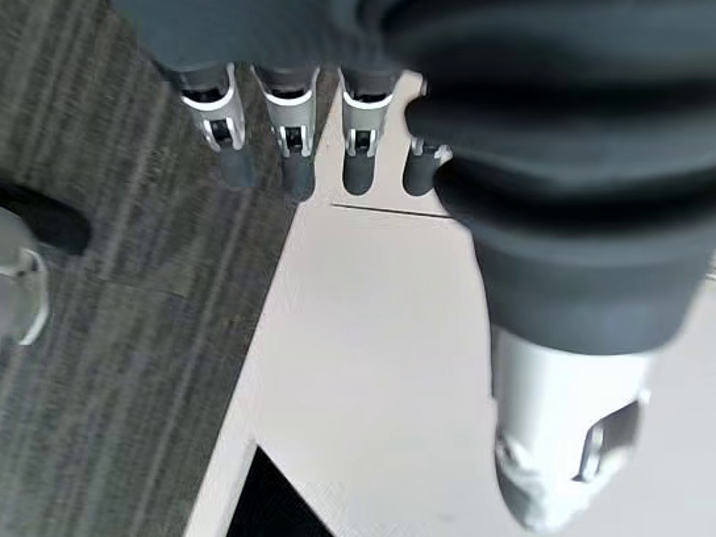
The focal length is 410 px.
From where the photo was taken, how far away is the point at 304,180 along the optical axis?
18.1 centimetres

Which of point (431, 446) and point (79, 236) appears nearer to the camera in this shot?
point (431, 446)

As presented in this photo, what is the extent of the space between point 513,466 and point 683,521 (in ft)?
1.030

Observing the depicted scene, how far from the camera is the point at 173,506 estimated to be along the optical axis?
0.713 m

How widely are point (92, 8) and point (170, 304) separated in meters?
0.400

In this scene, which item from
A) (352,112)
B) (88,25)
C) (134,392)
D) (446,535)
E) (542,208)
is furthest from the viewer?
(134,392)

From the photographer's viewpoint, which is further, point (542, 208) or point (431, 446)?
point (431, 446)

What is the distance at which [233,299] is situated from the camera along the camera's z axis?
0.697m

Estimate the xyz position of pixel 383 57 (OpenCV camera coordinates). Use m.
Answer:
(0.004, -0.032, 0.062)

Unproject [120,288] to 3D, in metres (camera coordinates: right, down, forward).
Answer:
(-0.344, 0.029, 0.590)

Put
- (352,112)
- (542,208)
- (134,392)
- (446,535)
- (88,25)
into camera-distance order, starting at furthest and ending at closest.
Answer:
1. (134,392)
2. (88,25)
3. (446,535)
4. (352,112)
5. (542,208)

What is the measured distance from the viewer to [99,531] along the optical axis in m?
0.648

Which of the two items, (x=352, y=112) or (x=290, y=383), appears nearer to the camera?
(x=352, y=112)

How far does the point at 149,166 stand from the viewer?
1.899 ft

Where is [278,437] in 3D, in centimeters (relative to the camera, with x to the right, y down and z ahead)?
(-12.1, 25.6, 61.5)

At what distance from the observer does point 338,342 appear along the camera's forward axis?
1.874 ft

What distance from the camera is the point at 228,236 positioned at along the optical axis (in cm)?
66.9

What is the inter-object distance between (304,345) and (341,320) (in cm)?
8.8

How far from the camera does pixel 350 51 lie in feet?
0.213

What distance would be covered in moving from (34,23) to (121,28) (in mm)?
93

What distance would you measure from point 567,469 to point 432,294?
1.373 feet

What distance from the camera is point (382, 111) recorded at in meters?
0.141

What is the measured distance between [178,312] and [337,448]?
12.95 inches
